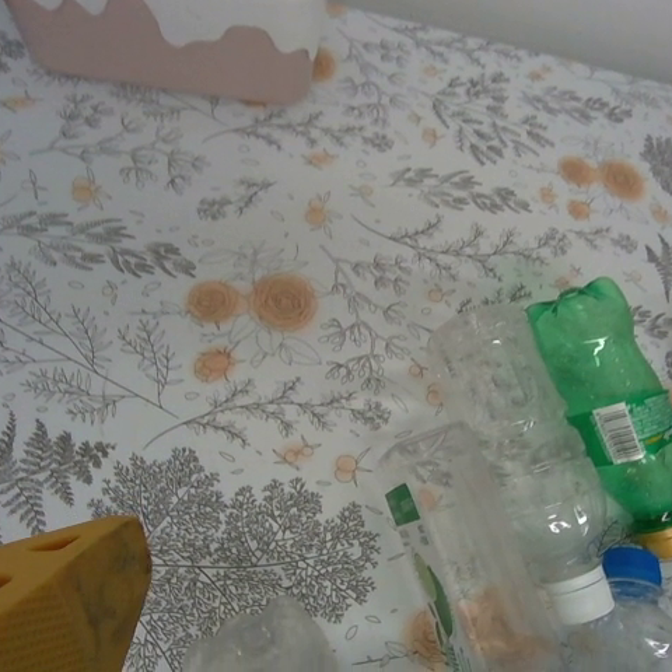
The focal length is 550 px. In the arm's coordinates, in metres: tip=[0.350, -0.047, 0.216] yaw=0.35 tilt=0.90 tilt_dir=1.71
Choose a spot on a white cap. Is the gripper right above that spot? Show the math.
White cap: at (583, 598)
Where the gripper would land: (314, 573)
Offset right in the picture ≈ 0.127 m
Offset up in the picture ≈ -0.012 m
Picture right, in the arm's axes = (cos(yaw), sin(yaw)) = (cos(0.35), sin(0.35)) = (0.939, 0.343)
Picture up, in the arm's axes = (-sin(yaw), cos(yaw)) = (-0.343, 0.939)
Move = offset right × picture right + offset up × picture up = 0.127 × (0.939, 0.343) + (-0.012) × (-0.343, 0.939) = (0.123, 0.032) m
New position = tip + move = (0.350, -0.047) + (0.123, 0.032) = (0.473, -0.015) m
Length of the move = √(0.123² + 0.032²) = 0.127 m
Lined up (within 0.02 m)? 0.127 ≥ 0.02, so no
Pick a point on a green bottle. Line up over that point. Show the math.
Green bottle: at (623, 416)
Where the gripper would land: (314, 573)
Offset right in the picture ≈ 0.156 m
Offset up in the picture ≈ 0.076 m
Picture right, in the arm's axes = (cos(yaw), sin(yaw)) = (cos(0.35), sin(0.35)) = (0.939, 0.343)
Picture up, in the arm's axes = (-sin(yaw), cos(yaw)) = (-0.343, 0.939)
Move = offset right × picture right + offset up × picture up = 0.156 × (0.939, 0.343) + 0.076 × (-0.343, 0.939) = (0.120, 0.125) m
New position = tip + move = (0.350, -0.047) + (0.120, 0.125) = (0.470, 0.078) m
Length of the move = √(0.120² + 0.125²) = 0.173 m
Already lined up (within 0.02 m)? 0.173 ≥ 0.02, so no
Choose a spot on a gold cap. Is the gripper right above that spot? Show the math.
Gold cap: at (667, 542)
Where the gripper would land: (314, 573)
Offset right in the picture ≈ 0.193 m
Offset up in the picture ≈ 0.015 m
Picture right, in the arm's axes = (cos(yaw), sin(yaw)) = (cos(0.35), sin(0.35)) = (0.939, 0.343)
Picture up, in the arm's axes = (-sin(yaw), cos(yaw)) = (-0.343, 0.939)
Move = offset right × picture right + offset up × picture up = 0.193 × (0.939, 0.343) + 0.015 × (-0.343, 0.939) = (0.176, 0.080) m
New position = tip + move = (0.350, -0.047) + (0.176, 0.080) = (0.526, 0.033) m
Length of the move = √(0.176² + 0.080²) = 0.193 m
Lined up (within 0.02 m)? 0.193 ≥ 0.02, so no
